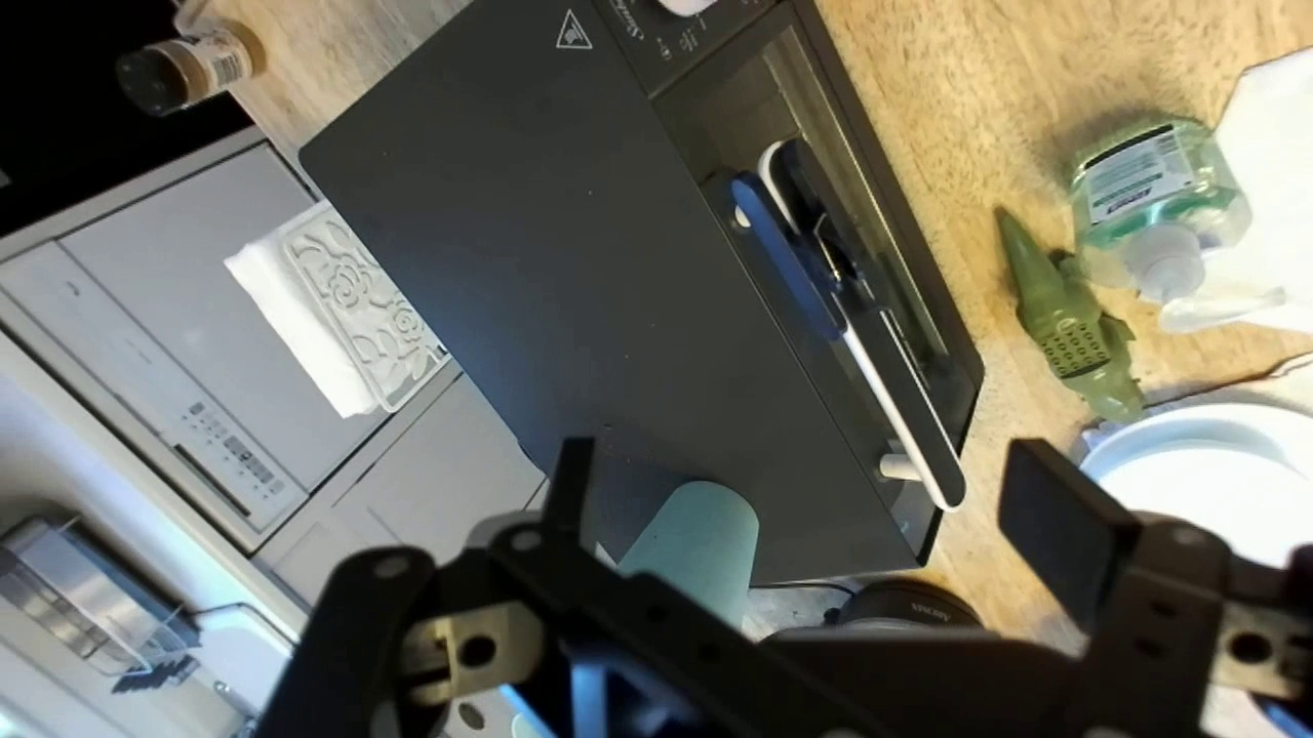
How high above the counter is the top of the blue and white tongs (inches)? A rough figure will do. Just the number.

8

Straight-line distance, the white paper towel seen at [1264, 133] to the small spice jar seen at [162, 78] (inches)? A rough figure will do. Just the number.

27

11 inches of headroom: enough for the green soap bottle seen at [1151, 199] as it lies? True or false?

true

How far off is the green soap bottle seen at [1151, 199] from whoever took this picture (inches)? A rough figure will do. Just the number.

14

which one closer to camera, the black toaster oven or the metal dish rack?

black toaster oven

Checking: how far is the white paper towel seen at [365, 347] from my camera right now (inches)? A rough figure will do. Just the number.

22

